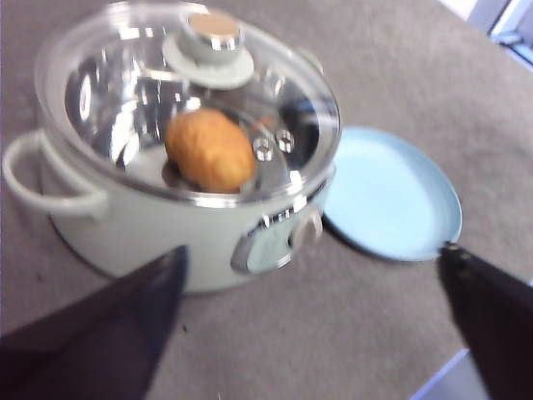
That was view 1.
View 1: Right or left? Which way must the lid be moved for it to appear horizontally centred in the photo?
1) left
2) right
2
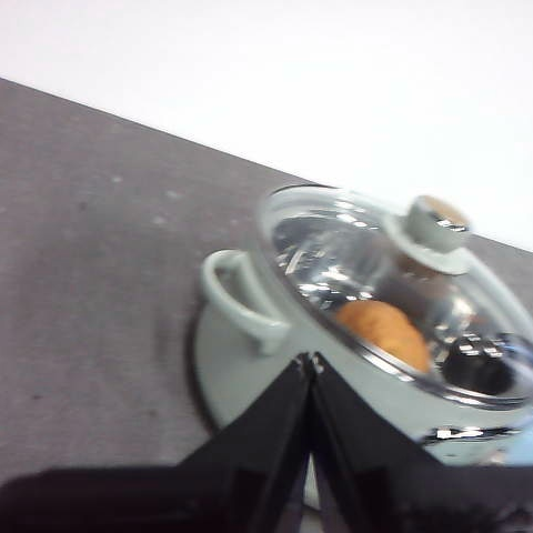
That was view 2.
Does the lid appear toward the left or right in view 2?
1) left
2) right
2
